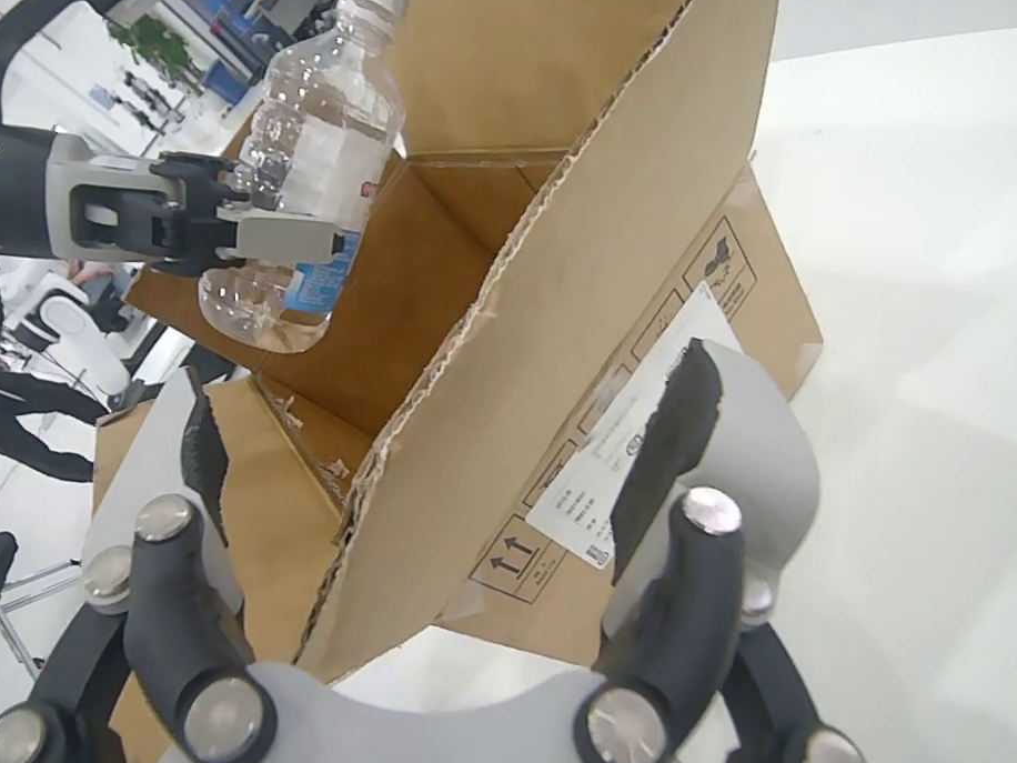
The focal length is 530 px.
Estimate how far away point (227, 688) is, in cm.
5.4
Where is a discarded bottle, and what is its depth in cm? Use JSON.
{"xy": [326, 122], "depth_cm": 23.2}
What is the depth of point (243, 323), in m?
0.265
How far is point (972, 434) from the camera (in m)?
0.237
